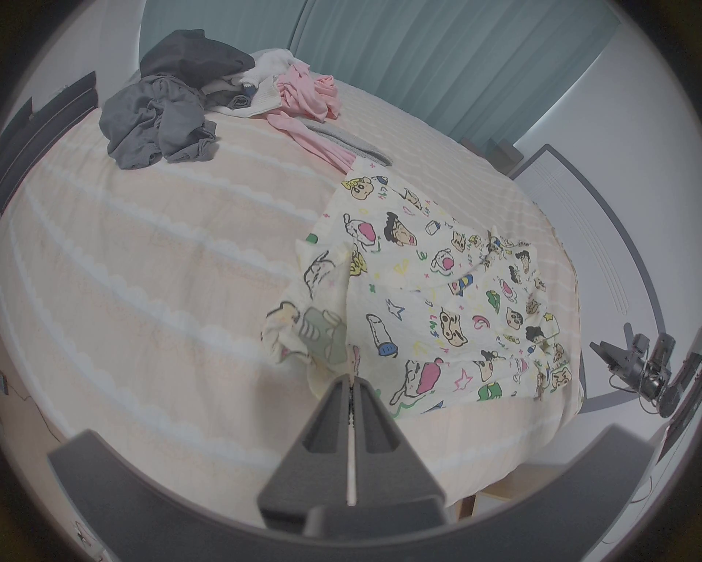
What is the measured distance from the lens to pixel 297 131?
26.2cm

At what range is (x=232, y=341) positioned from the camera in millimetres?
127

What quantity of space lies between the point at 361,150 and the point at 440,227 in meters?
0.215

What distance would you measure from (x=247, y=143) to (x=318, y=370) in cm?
32.4

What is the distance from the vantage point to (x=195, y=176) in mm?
174

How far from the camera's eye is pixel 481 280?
296 mm

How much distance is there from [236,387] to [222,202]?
18.3 centimetres

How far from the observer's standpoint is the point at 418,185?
35.6 centimetres

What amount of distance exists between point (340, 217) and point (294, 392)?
7.47 inches

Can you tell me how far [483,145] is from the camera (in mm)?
1156

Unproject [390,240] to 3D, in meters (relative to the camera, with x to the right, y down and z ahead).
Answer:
(0.051, -0.052, 0.238)

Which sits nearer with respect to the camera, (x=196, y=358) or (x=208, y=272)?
(x=196, y=358)

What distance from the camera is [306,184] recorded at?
0.230 m

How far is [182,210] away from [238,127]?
0.216 meters

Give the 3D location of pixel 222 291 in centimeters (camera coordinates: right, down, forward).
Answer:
(-10.7, 0.9, 13.9)

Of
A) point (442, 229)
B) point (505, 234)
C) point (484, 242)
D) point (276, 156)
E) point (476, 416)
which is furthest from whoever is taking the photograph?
point (505, 234)

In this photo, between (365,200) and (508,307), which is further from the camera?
(508,307)

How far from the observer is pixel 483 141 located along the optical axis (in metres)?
1.129

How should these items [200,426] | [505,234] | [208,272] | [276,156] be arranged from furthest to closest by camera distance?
[505,234] → [276,156] → [208,272] → [200,426]

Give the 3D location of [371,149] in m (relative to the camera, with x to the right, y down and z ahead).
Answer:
(0.042, -0.262, 0.329)

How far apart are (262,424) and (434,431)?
0.164m

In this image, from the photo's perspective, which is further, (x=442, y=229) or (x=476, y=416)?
(x=442, y=229)

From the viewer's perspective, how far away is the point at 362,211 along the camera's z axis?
241 millimetres
